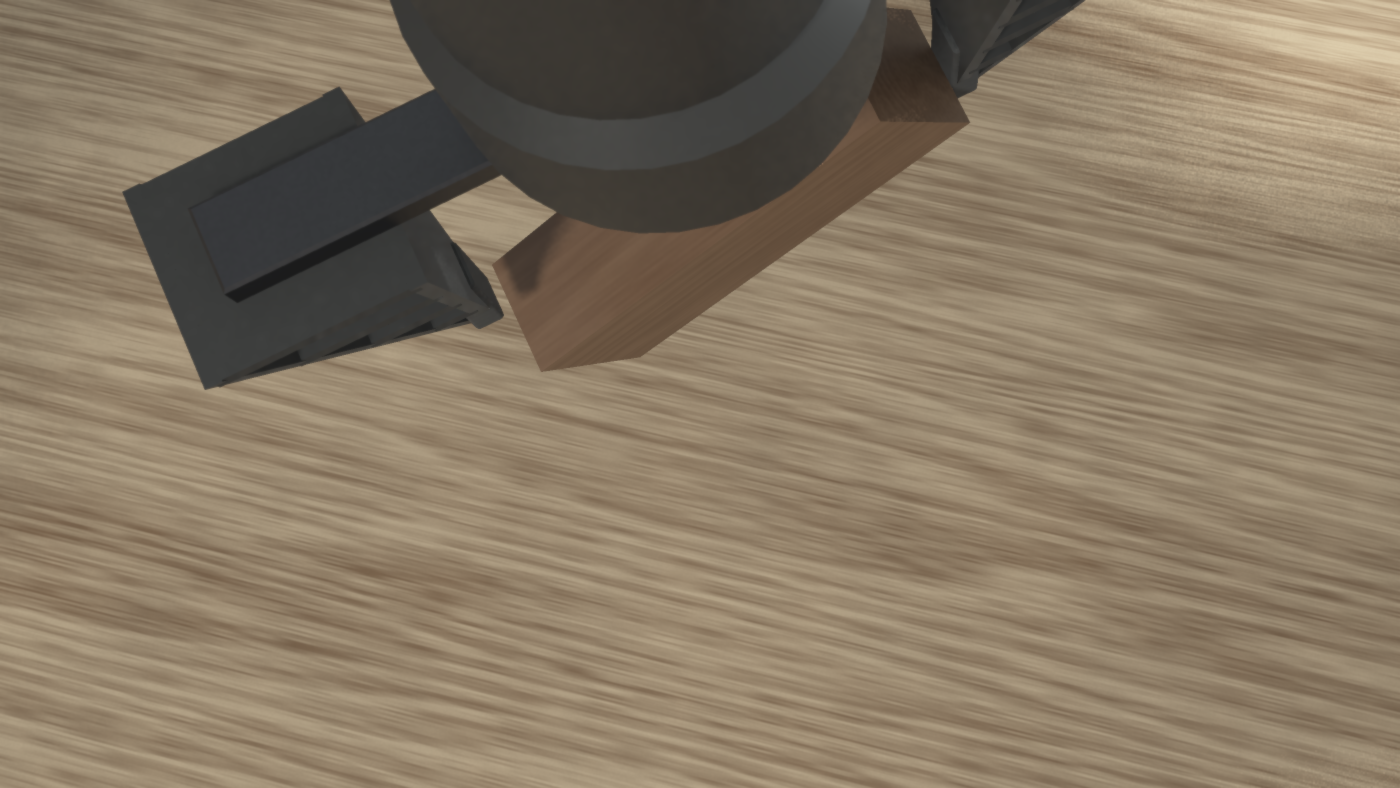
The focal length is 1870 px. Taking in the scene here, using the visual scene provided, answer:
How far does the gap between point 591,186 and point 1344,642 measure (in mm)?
403

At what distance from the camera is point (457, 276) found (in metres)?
0.279

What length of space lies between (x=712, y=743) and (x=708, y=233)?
262 millimetres

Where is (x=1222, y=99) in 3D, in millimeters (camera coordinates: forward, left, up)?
(666, -186, 105)

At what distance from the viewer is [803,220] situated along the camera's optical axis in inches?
12.22

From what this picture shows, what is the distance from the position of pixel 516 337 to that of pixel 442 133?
0.372 m

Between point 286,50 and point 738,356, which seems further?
point 286,50

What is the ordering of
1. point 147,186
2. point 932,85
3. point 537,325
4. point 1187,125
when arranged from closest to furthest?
point 147,186
point 932,85
point 537,325
point 1187,125

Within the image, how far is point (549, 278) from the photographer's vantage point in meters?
0.322

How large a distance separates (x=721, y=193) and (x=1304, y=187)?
475 millimetres

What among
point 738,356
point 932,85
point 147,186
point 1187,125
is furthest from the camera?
point 1187,125

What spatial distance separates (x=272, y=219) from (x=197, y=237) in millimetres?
14

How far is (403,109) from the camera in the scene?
0.241 metres

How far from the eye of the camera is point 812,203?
0.996 ft

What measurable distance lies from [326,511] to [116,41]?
22.2 centimetres

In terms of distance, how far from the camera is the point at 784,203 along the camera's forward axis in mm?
296

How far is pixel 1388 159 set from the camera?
0.650 metres

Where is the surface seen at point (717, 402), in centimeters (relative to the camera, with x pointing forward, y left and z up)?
(59.5, -0.6, -0.3)

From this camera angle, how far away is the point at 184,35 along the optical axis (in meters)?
0.686

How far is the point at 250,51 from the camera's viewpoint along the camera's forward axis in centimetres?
68.2

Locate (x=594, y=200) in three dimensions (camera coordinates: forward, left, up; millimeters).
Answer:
(218, 12, 23)
